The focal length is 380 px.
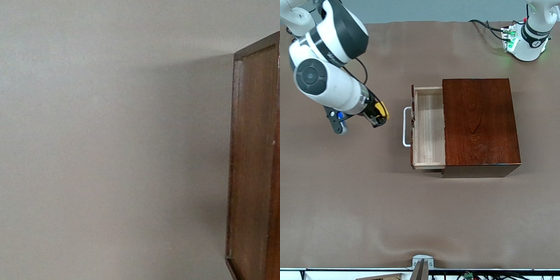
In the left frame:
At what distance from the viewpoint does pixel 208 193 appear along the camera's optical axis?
61.9cm

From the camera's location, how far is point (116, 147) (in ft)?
2.02

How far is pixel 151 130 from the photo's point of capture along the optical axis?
2.002 feet

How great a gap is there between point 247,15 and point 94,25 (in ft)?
0.76

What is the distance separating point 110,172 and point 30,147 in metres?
0.14

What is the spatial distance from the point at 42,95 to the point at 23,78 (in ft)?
0.13

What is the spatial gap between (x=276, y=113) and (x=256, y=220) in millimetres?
139

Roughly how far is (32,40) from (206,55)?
27.0cm

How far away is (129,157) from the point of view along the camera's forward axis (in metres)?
0.62

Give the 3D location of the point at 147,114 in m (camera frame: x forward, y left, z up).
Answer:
(0.608, -0.012, 0.040)

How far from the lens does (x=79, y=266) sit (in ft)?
2.10

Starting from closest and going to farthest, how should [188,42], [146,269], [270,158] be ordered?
[270,158], [188,42], [146,269]

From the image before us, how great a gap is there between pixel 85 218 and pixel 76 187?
0.182ft

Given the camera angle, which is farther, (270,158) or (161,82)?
(161,82)

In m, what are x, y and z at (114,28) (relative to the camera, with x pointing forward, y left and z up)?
(0.595, 0.039, 0.169)

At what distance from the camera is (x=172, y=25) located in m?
0.59

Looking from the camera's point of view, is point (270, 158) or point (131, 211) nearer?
point (270, 158)

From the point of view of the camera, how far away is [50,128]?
2.015 feet

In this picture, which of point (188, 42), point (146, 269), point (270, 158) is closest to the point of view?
point (270, 158)

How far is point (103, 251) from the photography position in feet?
2.08

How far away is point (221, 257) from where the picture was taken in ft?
2.07

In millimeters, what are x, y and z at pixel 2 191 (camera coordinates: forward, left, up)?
(627, 230, -86)

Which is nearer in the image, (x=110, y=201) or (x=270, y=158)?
(x=270, y=158)
